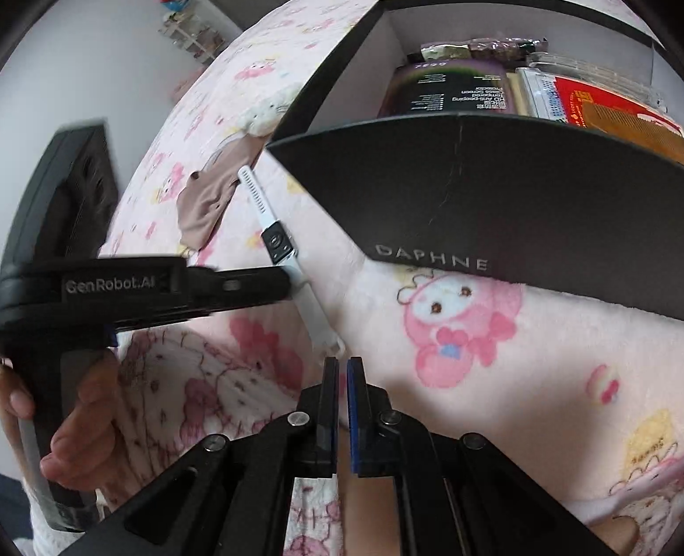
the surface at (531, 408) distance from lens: 9.5 centimetres
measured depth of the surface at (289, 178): 22.2 centimetres
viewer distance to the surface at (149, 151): 56.4 centimetres
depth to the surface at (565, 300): 10.2 centimetres
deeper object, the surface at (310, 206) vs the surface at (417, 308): The surface at (310, 206)
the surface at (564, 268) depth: 8.9 centimetres
